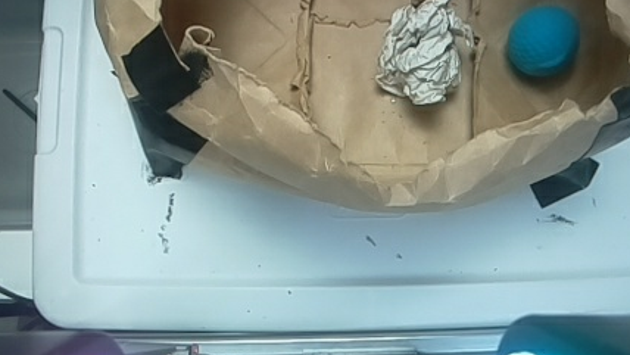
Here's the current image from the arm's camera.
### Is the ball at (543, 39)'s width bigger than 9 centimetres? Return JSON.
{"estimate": false}

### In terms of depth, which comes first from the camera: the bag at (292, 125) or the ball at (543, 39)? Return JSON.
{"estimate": "bag"}

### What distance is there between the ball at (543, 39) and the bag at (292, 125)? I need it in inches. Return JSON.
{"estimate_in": 7.0}

